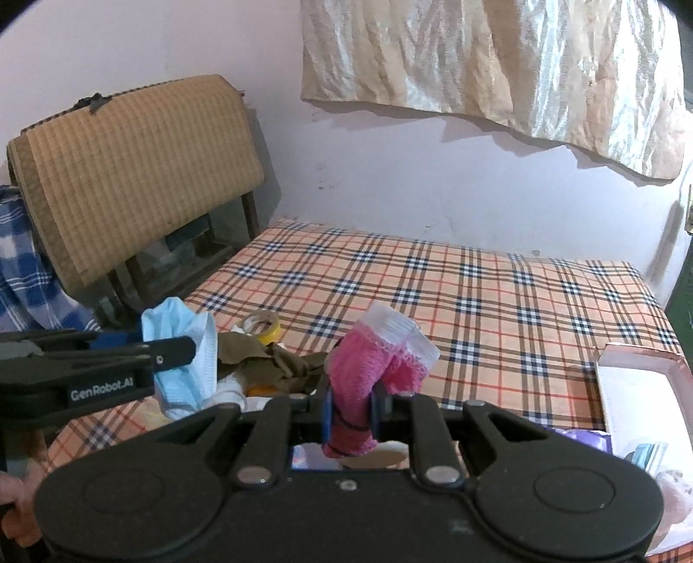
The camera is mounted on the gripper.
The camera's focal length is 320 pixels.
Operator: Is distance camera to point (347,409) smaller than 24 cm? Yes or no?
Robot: yes
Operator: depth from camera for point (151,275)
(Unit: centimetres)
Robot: 138 cm
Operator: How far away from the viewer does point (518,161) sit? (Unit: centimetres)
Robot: 84 cm
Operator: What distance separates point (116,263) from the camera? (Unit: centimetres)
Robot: 70 cm
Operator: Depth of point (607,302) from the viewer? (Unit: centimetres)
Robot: 45 cm
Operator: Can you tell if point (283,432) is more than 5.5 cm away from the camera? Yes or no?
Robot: yes
